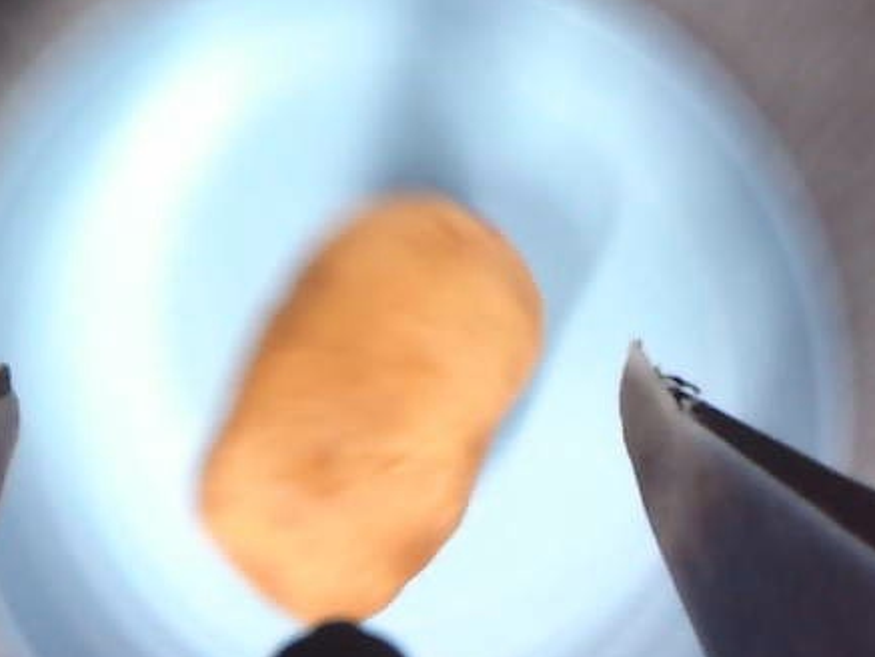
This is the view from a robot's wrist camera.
Measured at the fingertips, my distance to the plate @ x=297, y=73 is ten centimetres.
Depth-wise, along the approach, the potato lies in front of the fingers by three centimetres.
Relative to my fingers, the potato is on my right.
